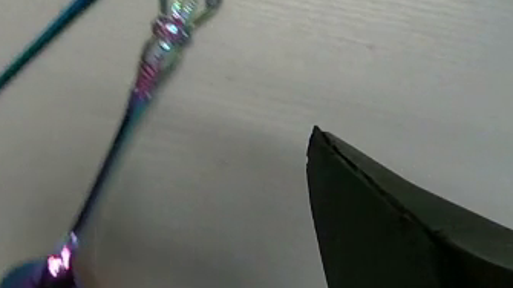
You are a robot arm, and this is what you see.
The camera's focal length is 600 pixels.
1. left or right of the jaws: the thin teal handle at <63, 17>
Left.
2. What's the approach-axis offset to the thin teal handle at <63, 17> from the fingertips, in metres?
0.102 metres.
